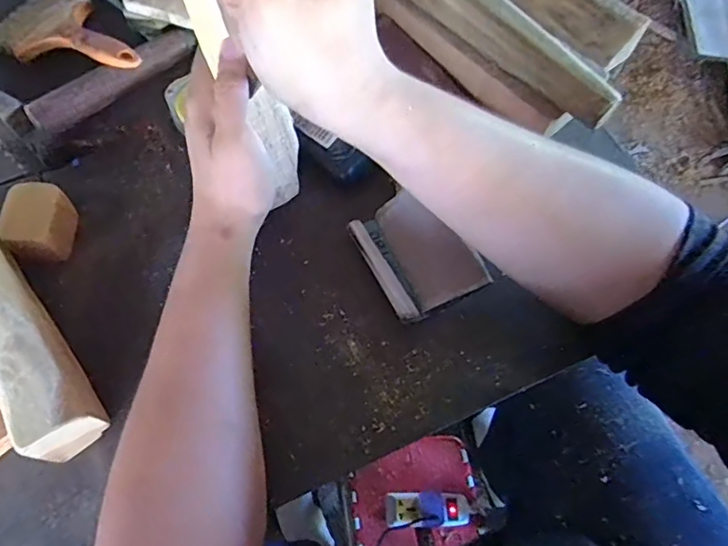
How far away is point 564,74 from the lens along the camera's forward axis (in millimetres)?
385

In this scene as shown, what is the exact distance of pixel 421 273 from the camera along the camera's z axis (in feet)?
1.27

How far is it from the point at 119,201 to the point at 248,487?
0.26 metres

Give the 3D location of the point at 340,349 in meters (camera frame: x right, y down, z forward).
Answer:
(-0.018, 0.055, 0.368)

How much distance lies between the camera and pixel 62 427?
0.972ft

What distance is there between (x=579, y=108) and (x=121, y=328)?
14.66 inches

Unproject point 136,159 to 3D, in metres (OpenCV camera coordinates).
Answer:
(-0.195, -0.097, 0.434)

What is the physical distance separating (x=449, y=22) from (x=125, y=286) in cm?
33.1

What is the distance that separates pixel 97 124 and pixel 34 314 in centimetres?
19.3

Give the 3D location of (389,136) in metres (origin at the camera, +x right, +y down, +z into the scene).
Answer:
(0.012, -0.067, 0.257)

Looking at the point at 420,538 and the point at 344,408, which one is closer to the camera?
the point at 344,408

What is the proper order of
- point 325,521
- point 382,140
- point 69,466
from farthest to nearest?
point 325,521 → point 69,466 → point 382,140

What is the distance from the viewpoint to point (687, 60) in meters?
1.47

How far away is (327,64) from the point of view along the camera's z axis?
0.737ft

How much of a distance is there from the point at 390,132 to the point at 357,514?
72.8cm

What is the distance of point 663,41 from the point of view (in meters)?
1.50

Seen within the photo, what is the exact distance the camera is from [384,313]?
1.239 ft

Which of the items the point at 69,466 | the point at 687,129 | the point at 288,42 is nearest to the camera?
the point at 288,42

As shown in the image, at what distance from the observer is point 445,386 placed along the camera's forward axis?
357mm

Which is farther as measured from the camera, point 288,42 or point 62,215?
point 62,215

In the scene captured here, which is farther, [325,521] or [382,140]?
[325,521]

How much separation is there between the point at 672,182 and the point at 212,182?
1.42m

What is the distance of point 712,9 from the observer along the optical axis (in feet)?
5.10
